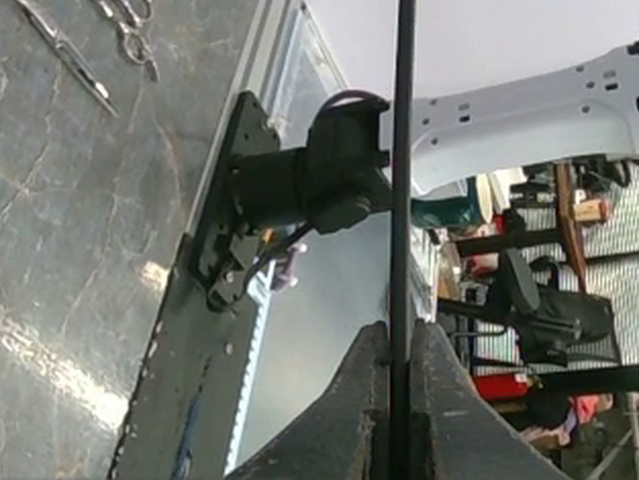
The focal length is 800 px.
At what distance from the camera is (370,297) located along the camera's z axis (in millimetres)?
966

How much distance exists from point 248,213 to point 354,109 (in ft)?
0.401

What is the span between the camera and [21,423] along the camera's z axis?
0.441 metres

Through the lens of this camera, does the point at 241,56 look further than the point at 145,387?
Yes

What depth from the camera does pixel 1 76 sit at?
0.461 meters

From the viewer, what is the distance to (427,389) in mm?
100

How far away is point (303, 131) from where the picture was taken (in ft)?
2.751

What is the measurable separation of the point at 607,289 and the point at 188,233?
4.456 meters

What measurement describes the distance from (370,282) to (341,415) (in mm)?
883

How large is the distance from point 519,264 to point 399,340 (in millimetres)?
2634

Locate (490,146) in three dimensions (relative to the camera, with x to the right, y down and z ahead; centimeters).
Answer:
(12.2, -6.7, 55.8)

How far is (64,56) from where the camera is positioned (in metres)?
0.511

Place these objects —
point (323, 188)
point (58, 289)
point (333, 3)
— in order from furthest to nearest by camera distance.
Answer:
1. point (333, 3)
2. point (323, 188)
3. point (58, 289)

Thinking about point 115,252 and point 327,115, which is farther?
point 327,115

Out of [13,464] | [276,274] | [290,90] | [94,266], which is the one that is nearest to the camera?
[13,464]

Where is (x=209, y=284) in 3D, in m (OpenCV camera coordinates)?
(-0.082, 0.034, 0.618)

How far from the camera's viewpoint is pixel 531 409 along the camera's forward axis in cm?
423.8

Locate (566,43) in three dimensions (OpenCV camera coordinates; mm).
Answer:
(281, -224, 883)

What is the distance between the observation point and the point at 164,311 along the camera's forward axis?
22.57 inches

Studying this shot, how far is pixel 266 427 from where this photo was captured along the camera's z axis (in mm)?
677

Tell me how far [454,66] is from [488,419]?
893 millimetres

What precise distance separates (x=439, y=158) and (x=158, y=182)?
0.666ft

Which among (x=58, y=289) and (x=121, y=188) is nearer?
(x=58, y=289)
